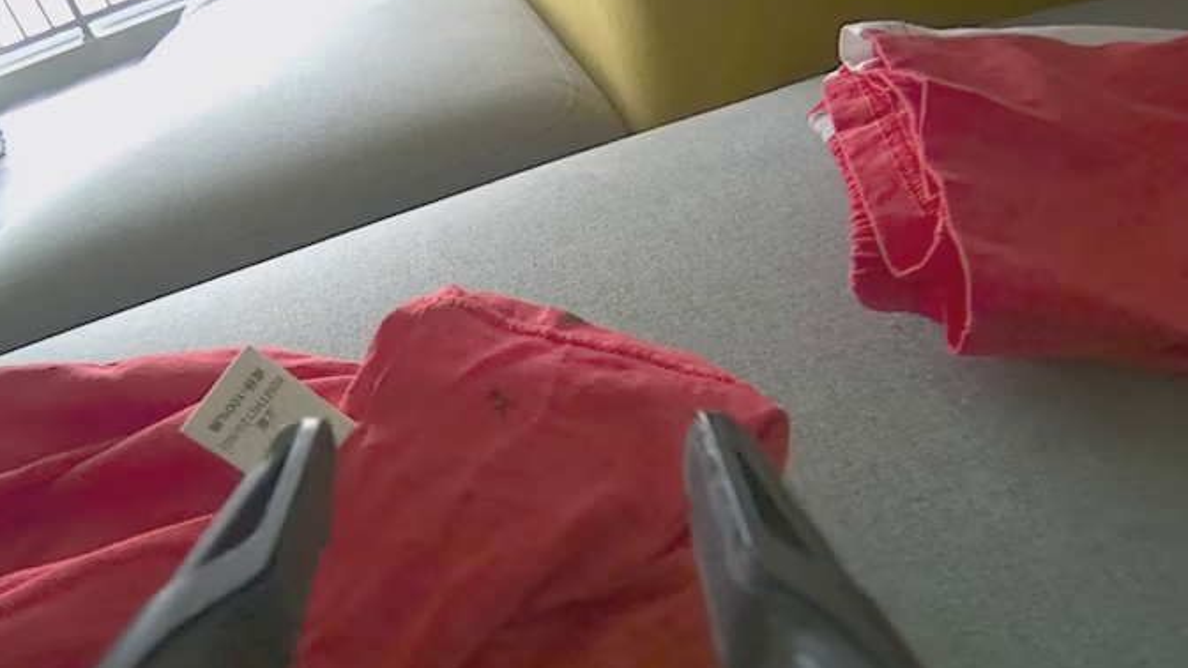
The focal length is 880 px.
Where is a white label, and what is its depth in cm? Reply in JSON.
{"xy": [255, 400], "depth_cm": 19.2}
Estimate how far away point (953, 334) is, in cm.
21.4
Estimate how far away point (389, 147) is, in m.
0.625
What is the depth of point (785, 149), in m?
0.359
